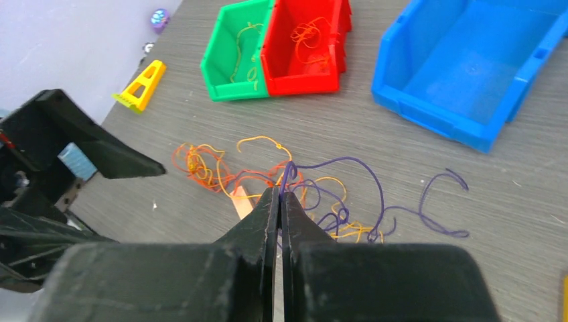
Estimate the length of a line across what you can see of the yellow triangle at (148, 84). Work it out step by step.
Actual size ≈ 11.4 cm
Endpoints: (124, 105), (163, 73)
Size in the image = √((163 − 124)² + (105 − 73)²) = 50 px
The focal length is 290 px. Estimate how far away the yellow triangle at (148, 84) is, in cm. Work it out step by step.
Depth = focal length × actual size / size in the image = 290 × 11.4 / 50 = 66.1 cm
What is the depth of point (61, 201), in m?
0.274
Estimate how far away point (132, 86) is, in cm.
69.5
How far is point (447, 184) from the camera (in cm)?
34.7
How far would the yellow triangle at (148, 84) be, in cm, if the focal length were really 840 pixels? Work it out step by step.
Depth = focal length × actual size / size in the image = 840 × 11.4 / 50 = 191.5 cm
